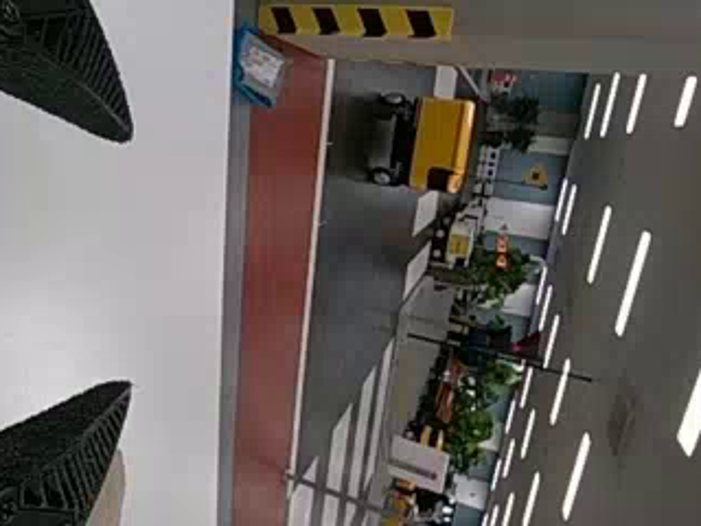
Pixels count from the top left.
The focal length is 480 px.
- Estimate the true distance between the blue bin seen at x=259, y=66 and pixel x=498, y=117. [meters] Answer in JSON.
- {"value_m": 13.57}
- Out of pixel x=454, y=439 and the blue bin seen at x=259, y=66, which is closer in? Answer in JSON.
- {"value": "blue bin seen at x=259, y=66"}
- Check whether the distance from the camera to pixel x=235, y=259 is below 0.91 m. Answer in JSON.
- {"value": false}
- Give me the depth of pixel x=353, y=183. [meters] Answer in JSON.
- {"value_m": 3.84}
